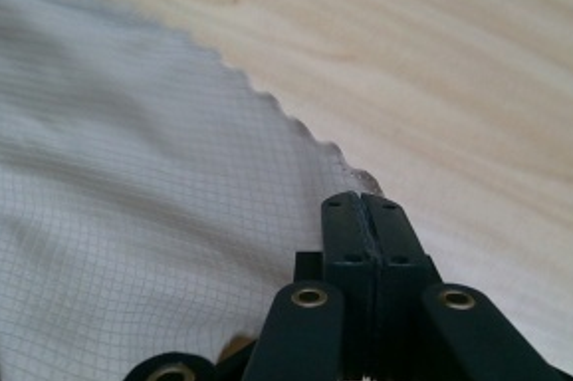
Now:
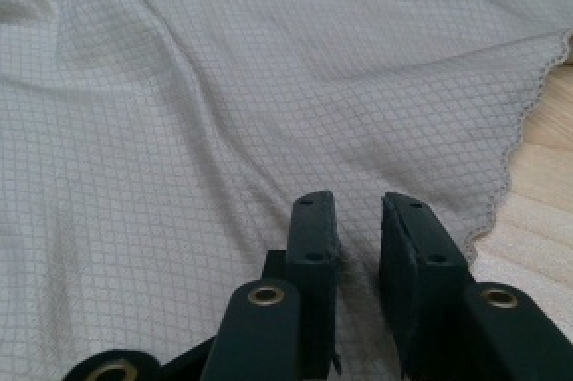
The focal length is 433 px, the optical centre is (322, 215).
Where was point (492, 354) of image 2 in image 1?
on the gripper
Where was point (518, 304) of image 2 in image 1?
on the gripper
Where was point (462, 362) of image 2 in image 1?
on the gripper
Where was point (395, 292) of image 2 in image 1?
on the gripper
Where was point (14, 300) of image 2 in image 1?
out of view
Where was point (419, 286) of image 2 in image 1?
on the gripper
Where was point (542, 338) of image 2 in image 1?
on the gripper
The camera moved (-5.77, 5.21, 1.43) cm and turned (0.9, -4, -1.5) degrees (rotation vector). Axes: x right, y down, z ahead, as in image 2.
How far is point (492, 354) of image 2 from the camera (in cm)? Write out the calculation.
Same point in image 1: it moves with the camera, so can't triangulate
Depth ≈ 5.7 cm
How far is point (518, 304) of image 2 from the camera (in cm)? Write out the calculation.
Same point in image 1: it moves with the camera, so can't triangulate
Depth ≈ 6.6 cm
